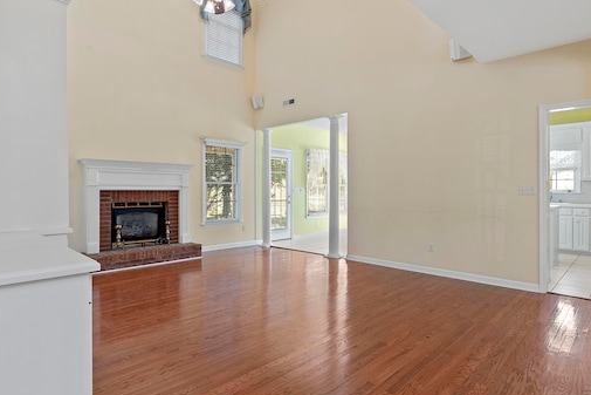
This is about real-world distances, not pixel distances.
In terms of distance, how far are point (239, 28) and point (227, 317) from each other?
6.03 meters

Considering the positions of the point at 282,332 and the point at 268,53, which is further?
the point at 268,53

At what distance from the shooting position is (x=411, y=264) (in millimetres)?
5148

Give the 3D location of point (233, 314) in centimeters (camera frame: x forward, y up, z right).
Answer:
(327, -108, -58)

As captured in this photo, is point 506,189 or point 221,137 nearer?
point 506,189

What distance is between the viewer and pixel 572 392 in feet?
6.97

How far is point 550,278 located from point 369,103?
11.1 feet

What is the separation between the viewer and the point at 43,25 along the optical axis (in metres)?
2.02

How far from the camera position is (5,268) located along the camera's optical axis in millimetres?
1178

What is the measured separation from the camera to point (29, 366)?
1189 millimetres

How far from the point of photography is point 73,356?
50.2 inches

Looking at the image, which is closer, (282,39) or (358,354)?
(358,354)

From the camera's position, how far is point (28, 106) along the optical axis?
199cm

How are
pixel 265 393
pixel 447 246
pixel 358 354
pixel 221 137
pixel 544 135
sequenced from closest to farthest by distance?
pixel 265 393 → pixel 358 354 → pixel 544 135 → pixel 447 246 → pixel 221 137

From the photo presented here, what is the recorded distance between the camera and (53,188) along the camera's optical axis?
207 centimetres

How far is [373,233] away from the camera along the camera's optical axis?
5.53 metres

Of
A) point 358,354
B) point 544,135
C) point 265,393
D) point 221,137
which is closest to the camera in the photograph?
point 265,393

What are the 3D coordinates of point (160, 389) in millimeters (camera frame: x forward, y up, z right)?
(2045, -1111, -782)

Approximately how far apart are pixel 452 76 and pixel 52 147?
15.0ft

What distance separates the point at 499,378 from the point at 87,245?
509 cm

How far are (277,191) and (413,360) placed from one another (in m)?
5.98

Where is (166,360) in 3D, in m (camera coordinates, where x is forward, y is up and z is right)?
(2.39, -1.10, -0.88)

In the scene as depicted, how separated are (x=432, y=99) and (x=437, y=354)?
3483 millimetres
